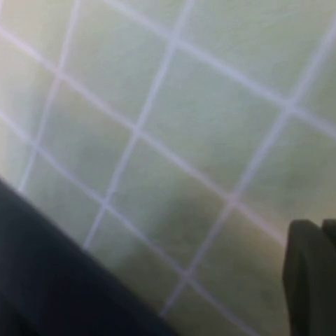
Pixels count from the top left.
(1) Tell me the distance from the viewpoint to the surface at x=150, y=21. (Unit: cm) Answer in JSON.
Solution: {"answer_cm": 16.9}
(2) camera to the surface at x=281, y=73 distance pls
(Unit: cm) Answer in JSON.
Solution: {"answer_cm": 14.4}
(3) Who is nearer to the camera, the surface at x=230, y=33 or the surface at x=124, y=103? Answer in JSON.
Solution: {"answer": "surface at x=230, y=33"}
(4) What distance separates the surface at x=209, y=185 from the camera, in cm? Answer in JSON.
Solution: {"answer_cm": 16.2}
